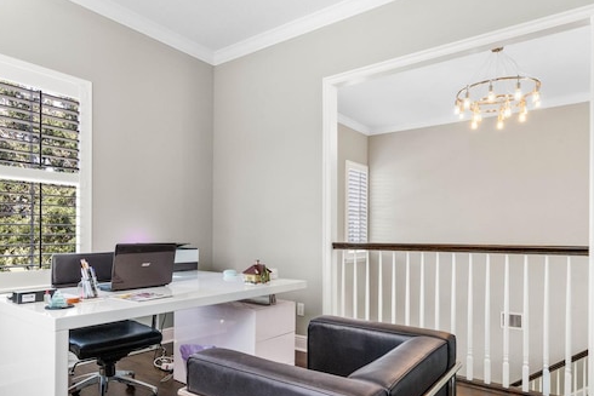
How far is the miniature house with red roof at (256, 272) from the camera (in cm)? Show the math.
Edges: (242, 272), (271, 272)
True span: about 19.9 cm
Span in pixels = 271 - 242 = 29 px
Focal length: about 410 px
Distance = focal length * true span / span in pixels = 410 * 19.9 / 29 = 281.3 cm
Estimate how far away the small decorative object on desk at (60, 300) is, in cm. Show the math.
Edges: (45, 305), (73, 305)
True span: about 11.7 cm
Span in pixels = 73 - 45 = 28 px
Distance = focal length * true span / span in pixels = 410 * 11.7 / 28 = 171.3 cm
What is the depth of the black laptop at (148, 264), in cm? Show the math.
Edges: (112, 266), (174, 266)
True span: about 34.7 cm
Span in pixels = 174 - 112 = 62 px
Distance = focal length * true span / span in pixels = 410 * 34.7 / 62 = 229.5 cm
